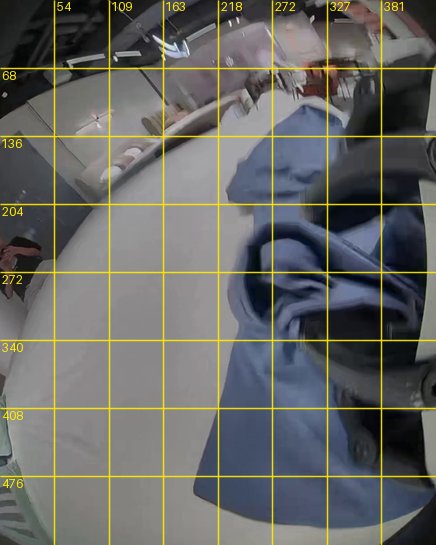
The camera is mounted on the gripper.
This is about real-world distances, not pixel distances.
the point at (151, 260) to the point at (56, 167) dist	11 ft.
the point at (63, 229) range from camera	7 ft.
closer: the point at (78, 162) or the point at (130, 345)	The point at (130, 345).
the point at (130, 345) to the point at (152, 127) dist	16 ft.
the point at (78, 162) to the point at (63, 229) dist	4 ft.
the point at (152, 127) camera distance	11 ft.
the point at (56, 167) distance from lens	6 ft.
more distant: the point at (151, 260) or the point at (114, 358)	The point at (151, 260).
